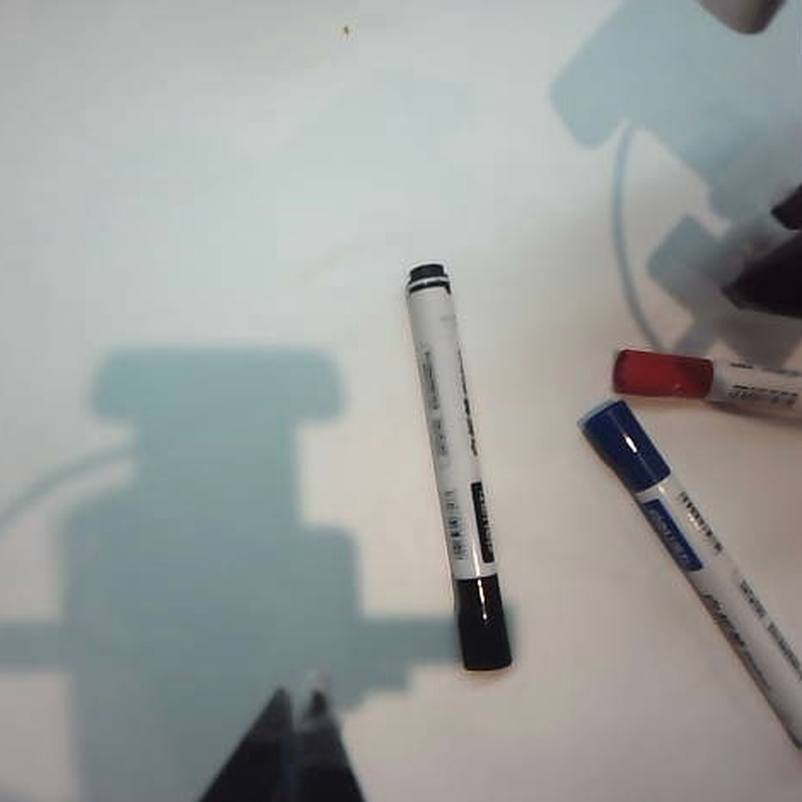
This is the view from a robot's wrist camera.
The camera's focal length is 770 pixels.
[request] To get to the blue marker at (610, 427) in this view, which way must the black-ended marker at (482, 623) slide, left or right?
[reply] Right
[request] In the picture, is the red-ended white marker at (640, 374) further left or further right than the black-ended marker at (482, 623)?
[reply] Right
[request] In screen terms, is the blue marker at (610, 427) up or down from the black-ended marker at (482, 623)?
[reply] Up
